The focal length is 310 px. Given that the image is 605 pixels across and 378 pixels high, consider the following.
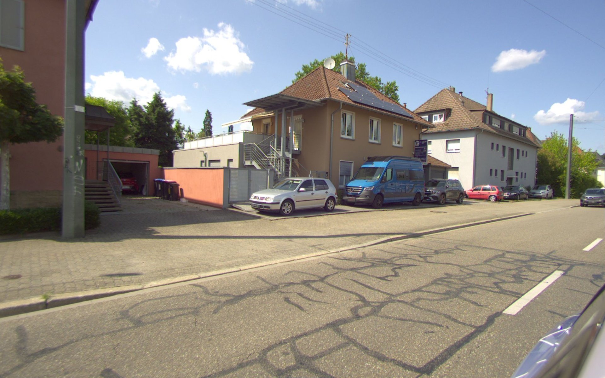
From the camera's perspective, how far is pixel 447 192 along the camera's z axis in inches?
804

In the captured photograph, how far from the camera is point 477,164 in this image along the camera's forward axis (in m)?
30.7

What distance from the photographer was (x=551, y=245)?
8.00 meters

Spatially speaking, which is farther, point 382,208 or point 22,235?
point 382,208

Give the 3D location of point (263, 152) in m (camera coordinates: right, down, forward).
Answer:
(-2.09, -1.88, 18.86)

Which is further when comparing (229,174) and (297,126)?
(297,126)

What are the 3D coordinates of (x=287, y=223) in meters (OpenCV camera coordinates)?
(-0.37, 1.22, 10.42)

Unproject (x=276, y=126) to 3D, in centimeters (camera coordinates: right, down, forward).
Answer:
(-121, -315, 1750)

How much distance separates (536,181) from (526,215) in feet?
115

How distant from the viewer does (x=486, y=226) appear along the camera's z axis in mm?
11436

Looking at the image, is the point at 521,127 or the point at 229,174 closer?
the point at 229,174

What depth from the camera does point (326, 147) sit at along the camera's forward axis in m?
17.5

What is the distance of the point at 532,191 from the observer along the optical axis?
37506 millimetres

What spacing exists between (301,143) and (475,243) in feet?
41.5

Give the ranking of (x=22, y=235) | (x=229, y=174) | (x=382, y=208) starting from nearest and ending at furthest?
1. (x=22, y=235)
2. (x=229, y=174)
3. (x=382, y=208)

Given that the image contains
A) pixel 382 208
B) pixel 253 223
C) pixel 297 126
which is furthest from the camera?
pixel 297 126

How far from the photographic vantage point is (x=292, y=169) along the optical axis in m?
19.7

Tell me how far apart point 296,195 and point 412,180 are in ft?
28.9

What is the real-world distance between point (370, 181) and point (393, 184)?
5.33 feet

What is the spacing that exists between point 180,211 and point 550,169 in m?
51.5

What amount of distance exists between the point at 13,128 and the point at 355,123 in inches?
620

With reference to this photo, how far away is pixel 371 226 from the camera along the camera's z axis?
33.4 ft

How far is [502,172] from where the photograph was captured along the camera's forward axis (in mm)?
35192
